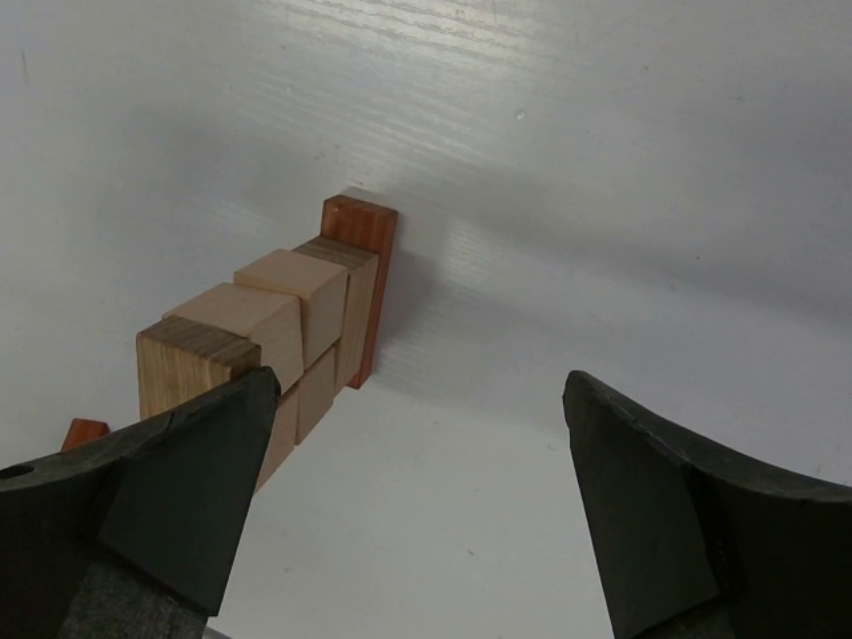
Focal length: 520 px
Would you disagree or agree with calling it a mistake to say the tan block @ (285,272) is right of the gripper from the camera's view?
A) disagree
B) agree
B)
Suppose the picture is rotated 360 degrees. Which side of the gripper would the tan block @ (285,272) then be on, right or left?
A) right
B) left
B)
